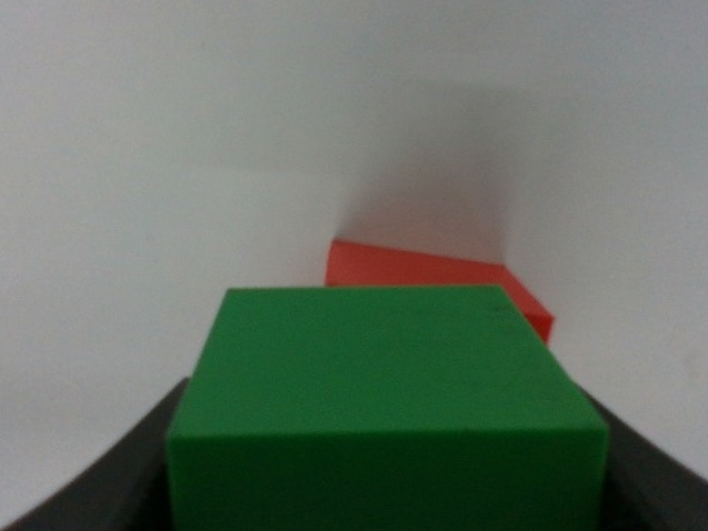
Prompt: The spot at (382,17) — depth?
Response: 18.2 cm

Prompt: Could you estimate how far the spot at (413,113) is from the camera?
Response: 18.7 cm

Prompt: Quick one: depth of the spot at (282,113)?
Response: 18.2 cm

